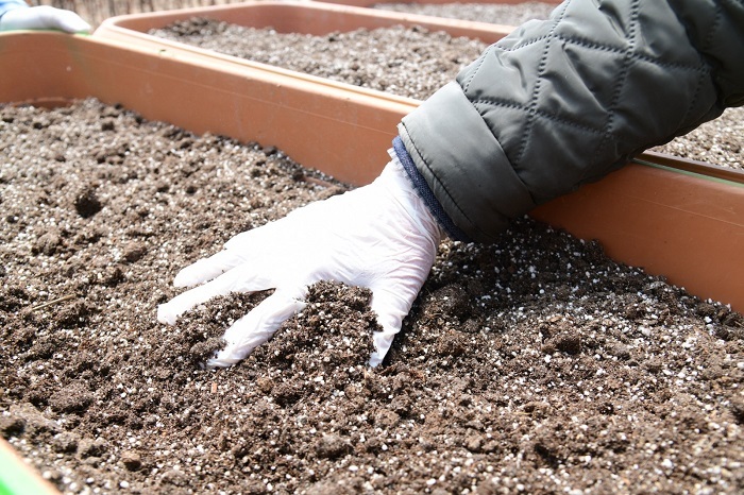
Determine the physical width of the white glove at 321,252. Report lengths in centimetres.
10.4
Please report the distance between the lens and the blue knit cuff at 426,192. Report lengths in centimetres.
49.4
Depth to the white glove at 321,252, please. Report lengths in centimetres.
49.5
